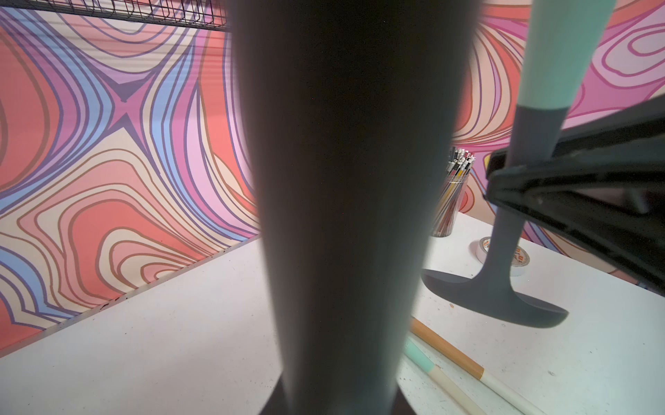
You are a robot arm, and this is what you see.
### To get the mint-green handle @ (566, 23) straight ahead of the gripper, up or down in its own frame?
up

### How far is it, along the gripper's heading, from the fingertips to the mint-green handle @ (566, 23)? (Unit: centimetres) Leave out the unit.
2.2

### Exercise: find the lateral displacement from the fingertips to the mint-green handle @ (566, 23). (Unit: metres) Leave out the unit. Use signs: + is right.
0.069

